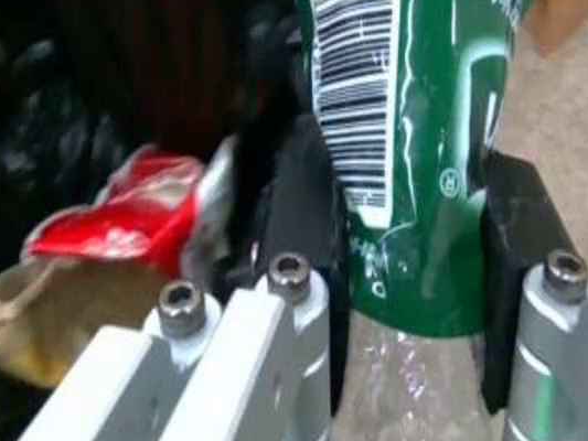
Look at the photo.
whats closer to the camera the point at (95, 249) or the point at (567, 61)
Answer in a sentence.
In the depth comparison of the point at (95, 249) and the point at (567, 61), the closer one is the point at (95, 249).
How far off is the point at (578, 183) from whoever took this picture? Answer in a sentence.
In this image, the depth of the point at (578, 183) is roughly 51.8 cm.
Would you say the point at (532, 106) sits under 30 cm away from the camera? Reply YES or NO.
NO
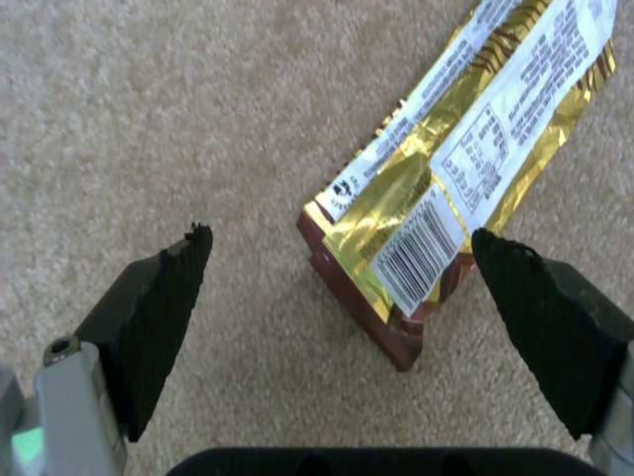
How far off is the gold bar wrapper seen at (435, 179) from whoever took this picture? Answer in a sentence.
In this image, the depth of the gold bar wrapper seen at (435, 179) is roughly 14.2 cm.
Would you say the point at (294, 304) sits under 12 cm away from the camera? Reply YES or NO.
NO
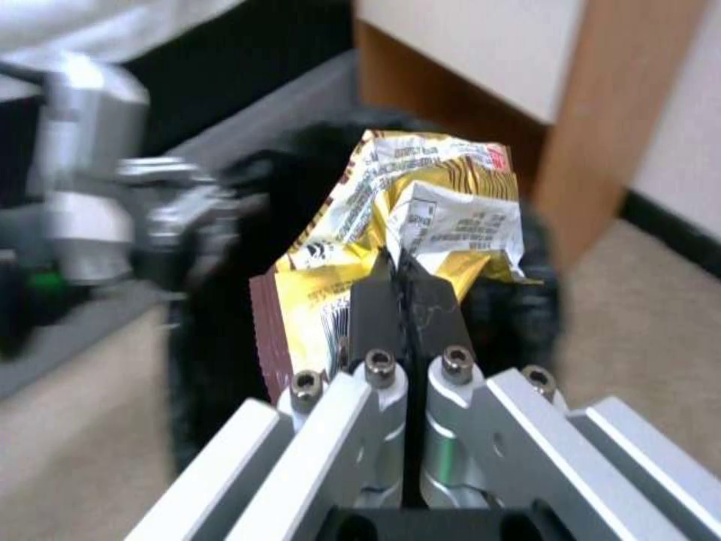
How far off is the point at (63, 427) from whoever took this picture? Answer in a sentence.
In this image, the depth of the point at (63, 427) is roughly 56.6 cm.
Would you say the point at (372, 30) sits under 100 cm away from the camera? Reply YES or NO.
YES
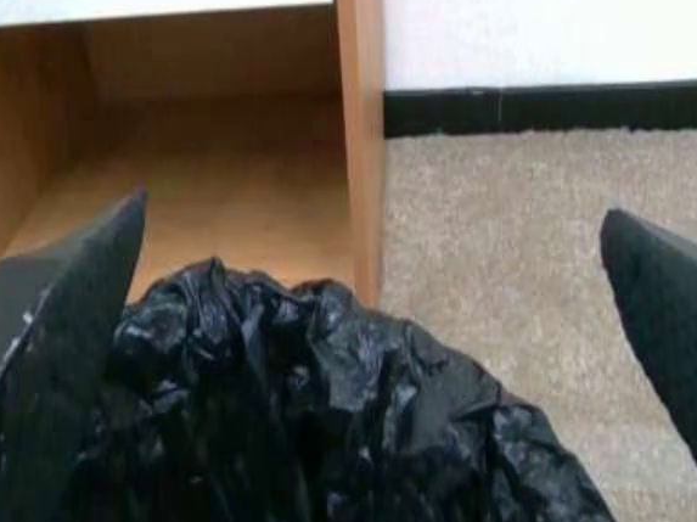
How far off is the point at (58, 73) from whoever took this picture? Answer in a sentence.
In this image, the depth of the point at (58, 73) is roughly 69.0 cm.
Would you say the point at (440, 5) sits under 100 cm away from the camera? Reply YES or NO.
YES
